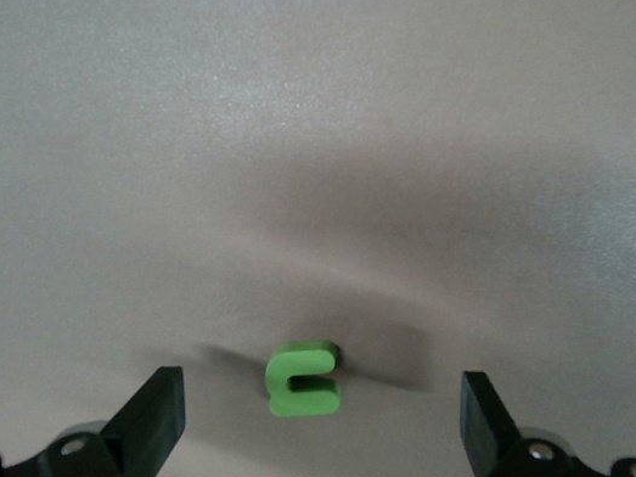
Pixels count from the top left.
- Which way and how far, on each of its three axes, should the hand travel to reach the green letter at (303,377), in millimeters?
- Left by 7 millimeters; up by 5 millimeters; forward by 2 millimeters.
